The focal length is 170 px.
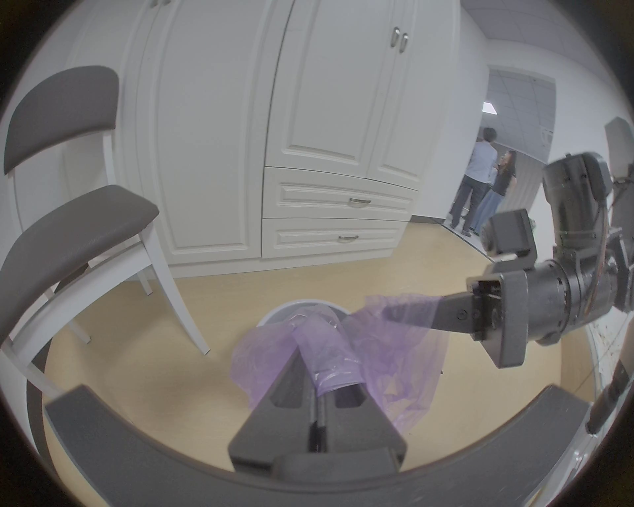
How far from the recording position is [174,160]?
0.37 m

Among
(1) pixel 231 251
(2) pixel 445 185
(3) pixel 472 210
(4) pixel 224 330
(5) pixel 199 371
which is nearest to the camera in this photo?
(5) pixel 199 371

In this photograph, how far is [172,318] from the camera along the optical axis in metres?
0.46

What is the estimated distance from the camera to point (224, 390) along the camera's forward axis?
1.122 feet

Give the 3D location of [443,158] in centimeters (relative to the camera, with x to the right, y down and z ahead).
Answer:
(136.1, -103.0, 142.7)

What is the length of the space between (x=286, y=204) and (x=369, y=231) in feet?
1.46

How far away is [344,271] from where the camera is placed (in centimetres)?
86.3

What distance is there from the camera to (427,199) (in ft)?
5.55

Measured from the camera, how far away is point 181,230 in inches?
19.65

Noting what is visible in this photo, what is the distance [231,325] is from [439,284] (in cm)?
111.7

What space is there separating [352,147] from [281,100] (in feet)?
0.96

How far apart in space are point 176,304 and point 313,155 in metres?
0.57

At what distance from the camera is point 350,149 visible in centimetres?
55.7

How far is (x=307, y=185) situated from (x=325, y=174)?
76 mm

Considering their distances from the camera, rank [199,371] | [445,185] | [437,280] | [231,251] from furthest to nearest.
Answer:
[445,185]
[437,280]
[231,251]
[199,371]

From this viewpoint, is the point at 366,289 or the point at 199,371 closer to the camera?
the point at 199,371

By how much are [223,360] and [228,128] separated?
26.33 inches

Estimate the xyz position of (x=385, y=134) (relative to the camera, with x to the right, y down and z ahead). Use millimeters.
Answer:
(271, -471, 560)

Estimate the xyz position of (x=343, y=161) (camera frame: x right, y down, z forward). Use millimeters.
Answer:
(97, -339, 576)

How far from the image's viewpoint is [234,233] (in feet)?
1.94

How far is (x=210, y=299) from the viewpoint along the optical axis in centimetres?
57.1

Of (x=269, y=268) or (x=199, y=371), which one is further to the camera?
(x=269, y=268)
